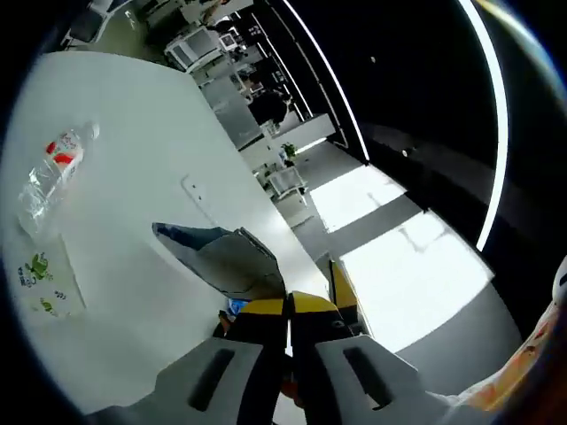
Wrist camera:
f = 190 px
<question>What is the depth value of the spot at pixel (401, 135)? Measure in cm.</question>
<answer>approx. 260.8cm</answer>
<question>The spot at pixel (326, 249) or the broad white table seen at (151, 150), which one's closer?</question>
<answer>the broad white table seen at (151, 150)</answer>
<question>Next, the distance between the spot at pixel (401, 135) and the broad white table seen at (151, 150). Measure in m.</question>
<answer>approx. 3.415m</answer>
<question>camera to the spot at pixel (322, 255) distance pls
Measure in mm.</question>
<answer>approx. 1708mm</answer>
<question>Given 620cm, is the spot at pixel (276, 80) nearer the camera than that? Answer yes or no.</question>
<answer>yes</answer>
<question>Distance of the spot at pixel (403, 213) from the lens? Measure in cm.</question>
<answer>approx. 278.8cm</answer>
